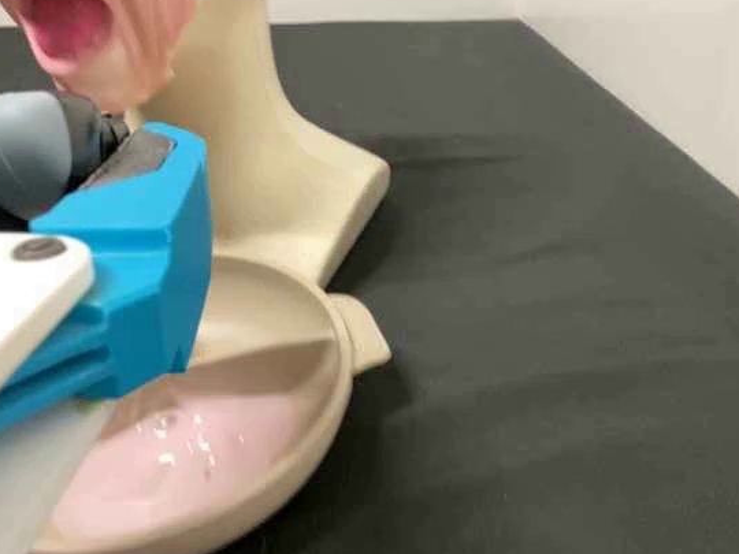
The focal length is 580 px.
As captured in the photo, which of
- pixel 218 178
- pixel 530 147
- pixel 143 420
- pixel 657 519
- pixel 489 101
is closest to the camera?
pixel 657 519

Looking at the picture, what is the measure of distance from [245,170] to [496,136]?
0.299m

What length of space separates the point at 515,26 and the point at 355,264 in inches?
24.29

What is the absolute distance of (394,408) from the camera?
0.311 m

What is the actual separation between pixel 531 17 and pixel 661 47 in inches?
12.65

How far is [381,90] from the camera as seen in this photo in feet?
2.187

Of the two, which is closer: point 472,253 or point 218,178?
point 218,178

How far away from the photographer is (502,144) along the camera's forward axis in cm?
55.2

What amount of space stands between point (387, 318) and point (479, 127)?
297 millimetres

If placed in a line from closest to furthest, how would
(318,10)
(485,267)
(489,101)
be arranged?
(485,267) → (489,101) → (318,10)

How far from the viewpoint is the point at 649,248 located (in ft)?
1.356

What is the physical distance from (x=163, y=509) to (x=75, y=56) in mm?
206

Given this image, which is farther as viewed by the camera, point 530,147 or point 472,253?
point 530,147

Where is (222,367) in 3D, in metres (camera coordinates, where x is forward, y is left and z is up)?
(0.294, 0.072, -0.044)

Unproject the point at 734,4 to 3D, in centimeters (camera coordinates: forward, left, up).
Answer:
(45.9, -29.3, 21.9)

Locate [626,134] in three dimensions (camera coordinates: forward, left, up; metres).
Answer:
(0.559, -0.249, 0.138)

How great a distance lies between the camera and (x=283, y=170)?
0.363m

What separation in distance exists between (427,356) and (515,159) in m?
0.262

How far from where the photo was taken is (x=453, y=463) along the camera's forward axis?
28.4cm

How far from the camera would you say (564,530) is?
258 millimetres

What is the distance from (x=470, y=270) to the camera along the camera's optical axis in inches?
15.73

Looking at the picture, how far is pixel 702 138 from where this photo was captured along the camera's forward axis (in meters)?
0.504

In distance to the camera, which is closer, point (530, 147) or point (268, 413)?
point (268, 413)
